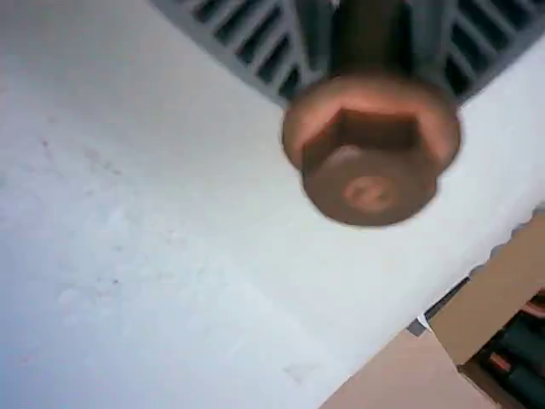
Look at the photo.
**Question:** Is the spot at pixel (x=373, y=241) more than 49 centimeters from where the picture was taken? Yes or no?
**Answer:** no

